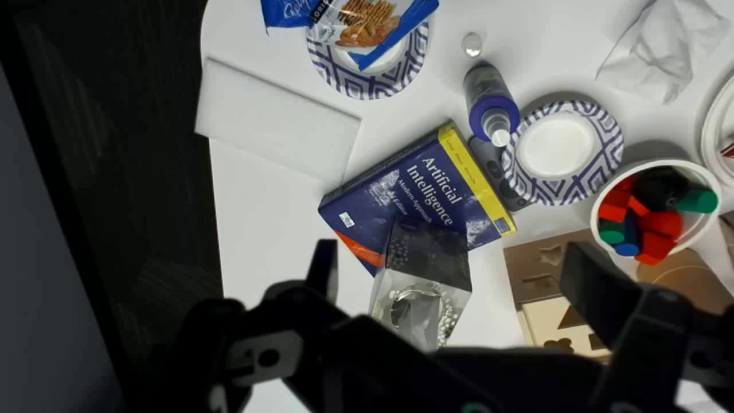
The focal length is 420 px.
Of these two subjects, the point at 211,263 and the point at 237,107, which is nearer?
the point at 237,107

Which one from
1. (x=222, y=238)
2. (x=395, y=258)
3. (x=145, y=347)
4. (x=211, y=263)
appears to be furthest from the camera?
(x=145, y=347)

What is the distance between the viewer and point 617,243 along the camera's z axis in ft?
1.879

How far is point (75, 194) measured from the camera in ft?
5.700

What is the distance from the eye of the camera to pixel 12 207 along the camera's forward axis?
151.6 cm

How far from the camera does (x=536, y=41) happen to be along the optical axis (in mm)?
518

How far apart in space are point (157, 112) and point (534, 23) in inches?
54.14

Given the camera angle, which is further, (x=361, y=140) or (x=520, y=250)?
(x=520, y=250)

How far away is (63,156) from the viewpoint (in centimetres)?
164.6

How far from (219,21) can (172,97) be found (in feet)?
3.388

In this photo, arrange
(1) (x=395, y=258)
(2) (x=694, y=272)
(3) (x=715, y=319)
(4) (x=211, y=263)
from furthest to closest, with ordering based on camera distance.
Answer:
(4) (x=211, y=263) → (2) (x=694, y=272) → (1) (x=395, y=258) → (3) (x=715, y=319)

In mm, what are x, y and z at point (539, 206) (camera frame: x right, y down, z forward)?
(256, -2, 638)

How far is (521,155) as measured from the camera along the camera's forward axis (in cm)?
58.8

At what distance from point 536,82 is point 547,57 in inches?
1.30

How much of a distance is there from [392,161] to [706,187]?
403mm

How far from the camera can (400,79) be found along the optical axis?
0.541 m

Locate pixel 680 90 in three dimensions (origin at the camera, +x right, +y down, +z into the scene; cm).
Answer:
(35.9, -13.6, 48.7)

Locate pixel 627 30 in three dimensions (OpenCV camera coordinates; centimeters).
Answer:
(30.3, -21.0, 49.8)

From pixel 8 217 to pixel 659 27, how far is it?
76.01 inches

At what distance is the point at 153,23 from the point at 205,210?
69.3 centimetres

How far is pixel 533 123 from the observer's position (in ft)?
1.838

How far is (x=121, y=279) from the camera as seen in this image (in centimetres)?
197.5

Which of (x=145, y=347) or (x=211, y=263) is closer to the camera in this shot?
(x=211, y=263)
